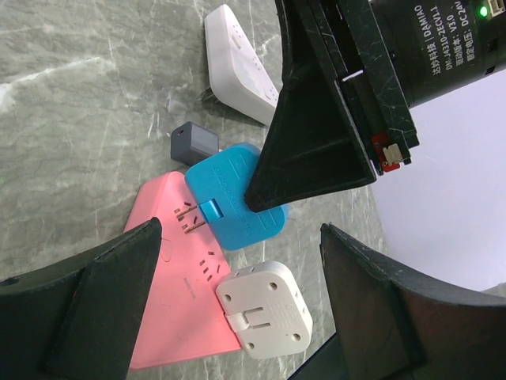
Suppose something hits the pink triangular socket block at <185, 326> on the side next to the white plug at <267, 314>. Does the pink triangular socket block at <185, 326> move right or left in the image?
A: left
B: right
A
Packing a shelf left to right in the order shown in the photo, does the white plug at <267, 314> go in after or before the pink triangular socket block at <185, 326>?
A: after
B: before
A
